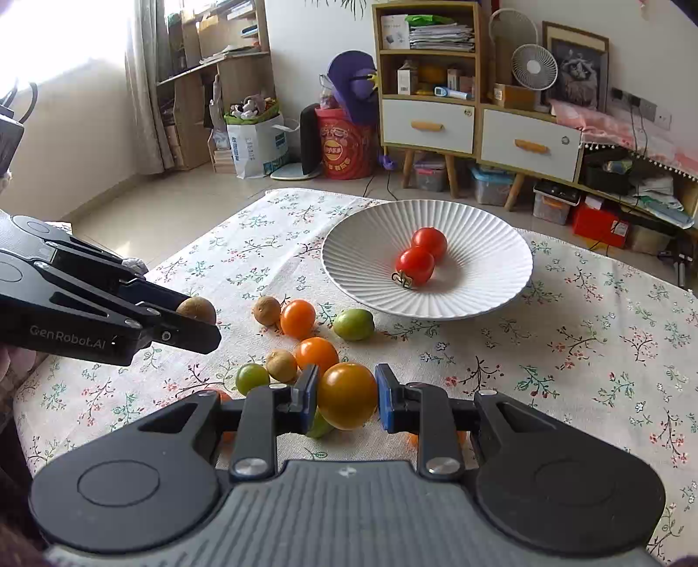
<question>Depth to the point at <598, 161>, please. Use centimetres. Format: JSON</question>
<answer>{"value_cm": 76.6}</answer>
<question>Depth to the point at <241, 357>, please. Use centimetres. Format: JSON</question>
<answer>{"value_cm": 27.1}</answer>
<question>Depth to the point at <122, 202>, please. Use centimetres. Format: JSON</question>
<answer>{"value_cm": 167.4}</answer>
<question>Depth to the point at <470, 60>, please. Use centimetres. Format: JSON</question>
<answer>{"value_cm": 92.8}</answer>
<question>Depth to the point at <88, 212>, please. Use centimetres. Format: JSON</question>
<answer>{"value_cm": 163.5}</answer>
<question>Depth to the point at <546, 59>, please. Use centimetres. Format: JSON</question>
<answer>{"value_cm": 72.7}</answer>
